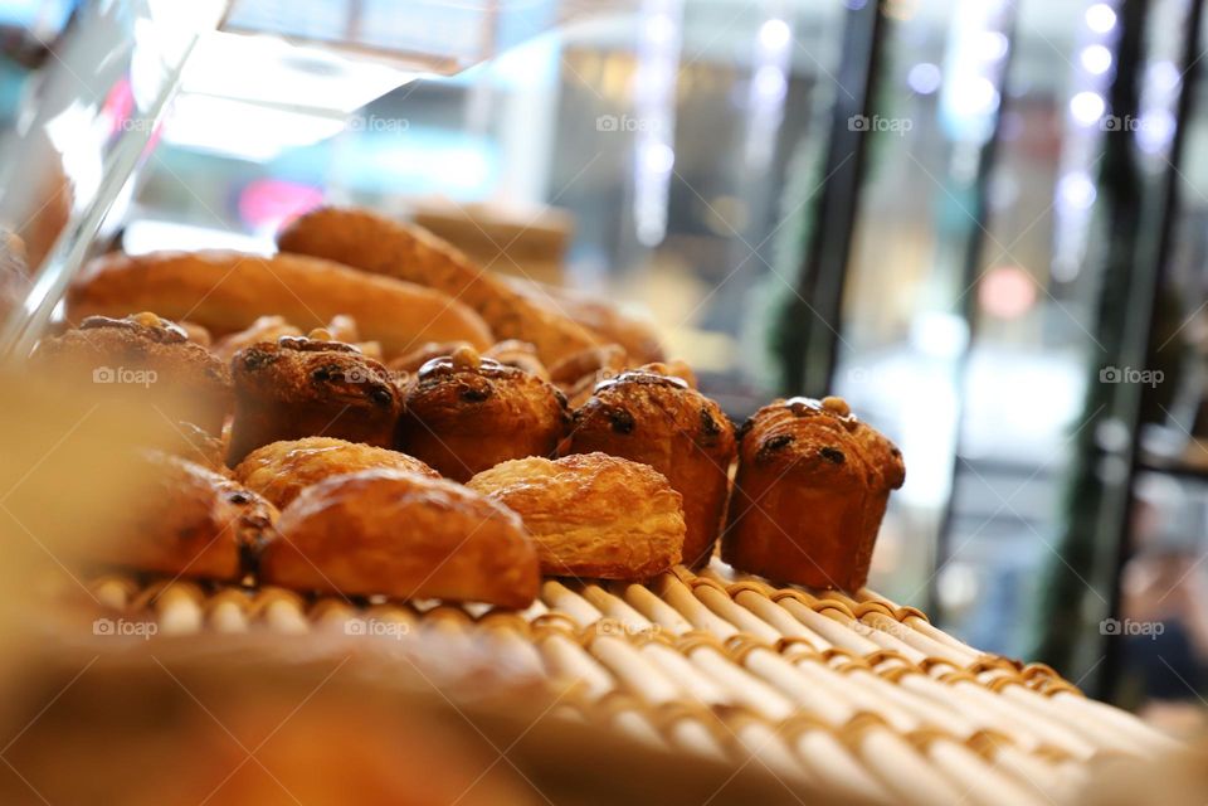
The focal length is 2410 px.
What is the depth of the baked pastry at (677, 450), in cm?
100.9
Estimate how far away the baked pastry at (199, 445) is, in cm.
93.4
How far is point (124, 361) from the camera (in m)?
0.948
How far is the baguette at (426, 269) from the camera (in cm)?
137.4
